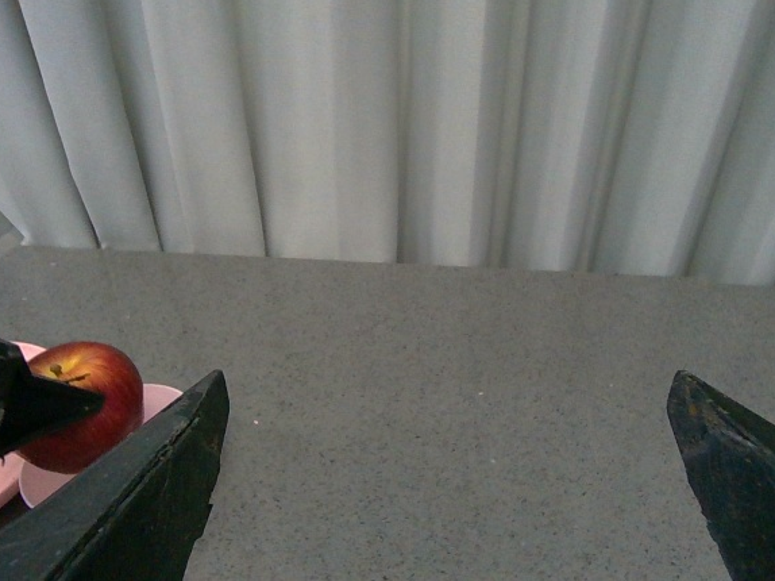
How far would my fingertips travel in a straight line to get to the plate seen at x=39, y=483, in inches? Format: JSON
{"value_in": 15.3}
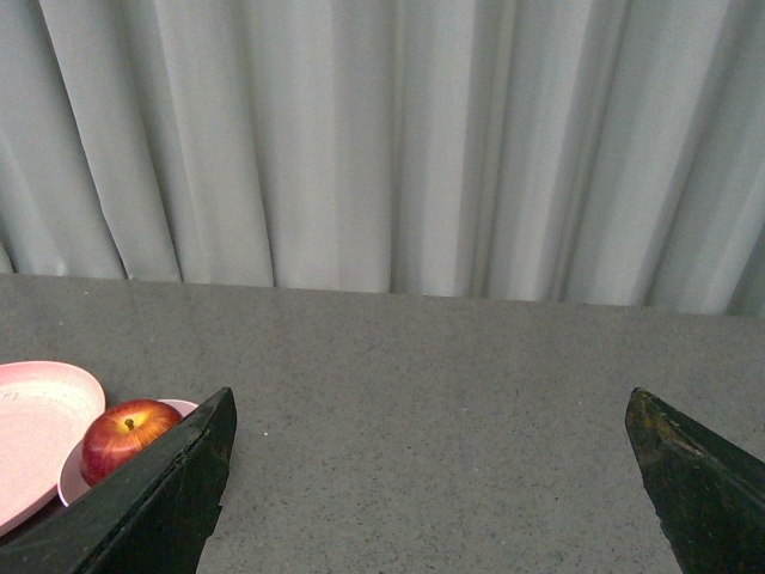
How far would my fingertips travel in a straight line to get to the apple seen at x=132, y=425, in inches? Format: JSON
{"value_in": 13.5}
